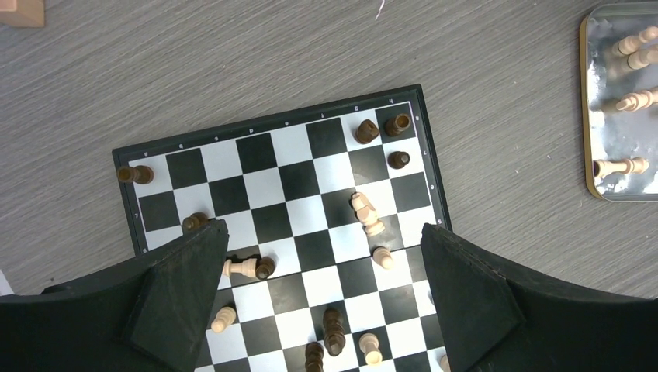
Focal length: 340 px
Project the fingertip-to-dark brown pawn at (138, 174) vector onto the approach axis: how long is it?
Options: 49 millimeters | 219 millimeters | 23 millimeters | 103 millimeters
103 millimeters
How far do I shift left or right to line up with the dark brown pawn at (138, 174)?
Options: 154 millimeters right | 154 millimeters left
154 millimeters left
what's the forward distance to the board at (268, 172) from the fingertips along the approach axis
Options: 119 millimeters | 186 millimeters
119 millimeters
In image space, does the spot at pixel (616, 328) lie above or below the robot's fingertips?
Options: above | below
below
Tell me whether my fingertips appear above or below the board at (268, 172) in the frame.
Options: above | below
below
